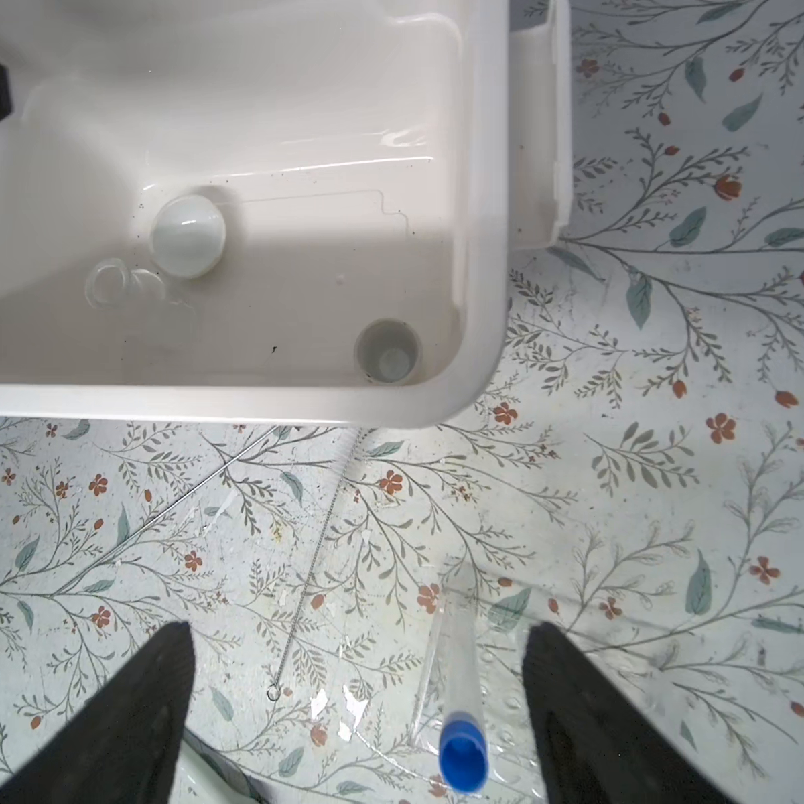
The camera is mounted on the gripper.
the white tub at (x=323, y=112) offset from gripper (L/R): left: 0.8 inches
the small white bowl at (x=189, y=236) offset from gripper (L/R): left: 5.3 inches
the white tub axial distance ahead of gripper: 12.0 inches
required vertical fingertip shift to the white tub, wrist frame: up: 4.3 inches
